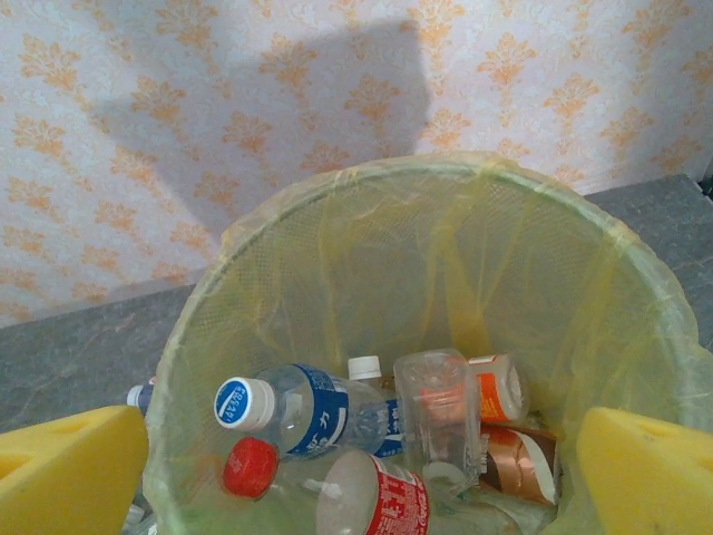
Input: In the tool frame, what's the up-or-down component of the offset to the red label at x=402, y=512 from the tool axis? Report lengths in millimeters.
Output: down by 188 mm
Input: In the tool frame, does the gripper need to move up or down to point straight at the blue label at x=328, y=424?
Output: down
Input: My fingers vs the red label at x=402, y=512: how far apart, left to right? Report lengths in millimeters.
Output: right by 26 mm
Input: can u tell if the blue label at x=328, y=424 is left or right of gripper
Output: left
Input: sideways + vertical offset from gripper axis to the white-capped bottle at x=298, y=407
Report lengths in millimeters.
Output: left by 41 mm and down by 130 mm
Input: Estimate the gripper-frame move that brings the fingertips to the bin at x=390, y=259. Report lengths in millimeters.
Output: right by 23 mm, down by 75 mm and forward by 243 mm
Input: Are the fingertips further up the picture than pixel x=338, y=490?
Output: yes
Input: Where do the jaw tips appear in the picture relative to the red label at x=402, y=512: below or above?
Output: above
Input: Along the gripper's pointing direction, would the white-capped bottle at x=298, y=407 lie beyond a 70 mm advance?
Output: yes
